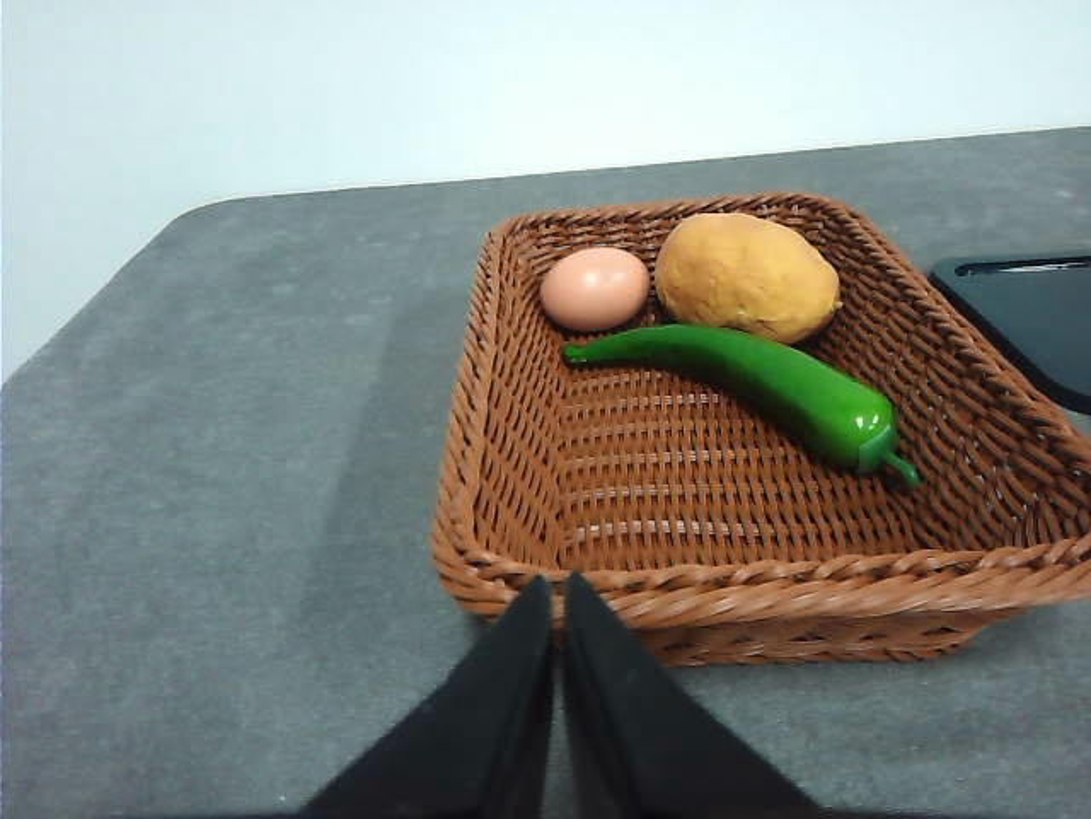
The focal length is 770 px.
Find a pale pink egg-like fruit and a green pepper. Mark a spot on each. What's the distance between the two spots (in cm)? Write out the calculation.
Pale pink egg-like fruit: at (597, 289), depth ≈ 39.7 cm
Green pepper: at (842, 418), depth ≈ 29.2 cm
Difference across the image ≈ 10.9 cm
Depth difference = 39.7 - 29.2 = 10.5 cm
Straight-line distance = √(difference across the image² + depth difference²) = √(10.9² + 10.5²) = 15.1 cm
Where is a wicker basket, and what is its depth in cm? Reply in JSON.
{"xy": [733, 546], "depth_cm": 27.9}
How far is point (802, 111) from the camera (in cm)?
69.2
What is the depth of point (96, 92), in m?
0.643
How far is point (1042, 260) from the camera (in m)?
0.470
